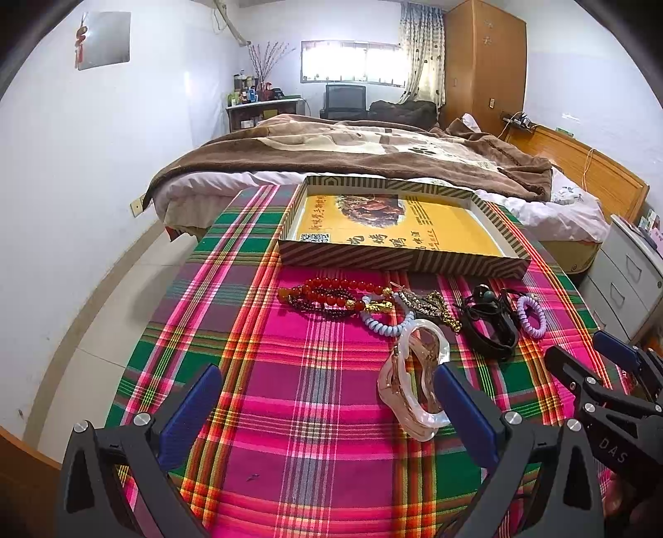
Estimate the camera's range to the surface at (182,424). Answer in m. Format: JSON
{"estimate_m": 0.068}
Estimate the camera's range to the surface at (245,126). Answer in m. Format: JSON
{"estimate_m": 2.089}
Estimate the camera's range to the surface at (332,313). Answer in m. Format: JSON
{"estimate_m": 0.236}
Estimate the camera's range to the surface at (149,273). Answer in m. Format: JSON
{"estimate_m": 1.069}
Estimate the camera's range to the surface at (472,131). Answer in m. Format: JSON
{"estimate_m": 1.483}
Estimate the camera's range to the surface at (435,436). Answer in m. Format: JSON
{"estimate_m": 0.150}
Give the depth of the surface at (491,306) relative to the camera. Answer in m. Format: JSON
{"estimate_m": 0.224}
